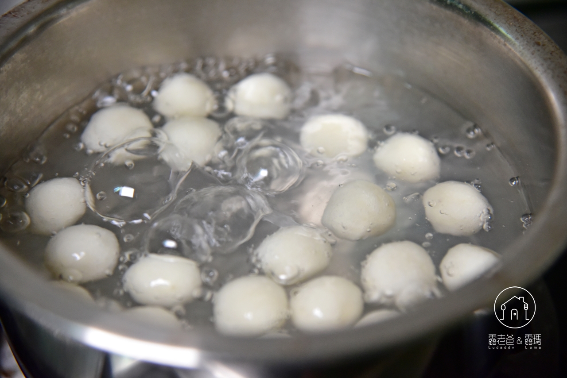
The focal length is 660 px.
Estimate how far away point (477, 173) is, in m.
0.260
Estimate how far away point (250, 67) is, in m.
0.301
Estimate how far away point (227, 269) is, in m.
0.225
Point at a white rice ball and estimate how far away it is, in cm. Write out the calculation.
Position in the image: (163, 280)
Edge pixels: (122, 280), (200, 280)
Apparent size = 200 - 122 = 78 px
Actual size ≈ 2.5 cm
Depth = focal length × actual size / apparent size = 660 × 2.5 / 78 = 21.2 cm
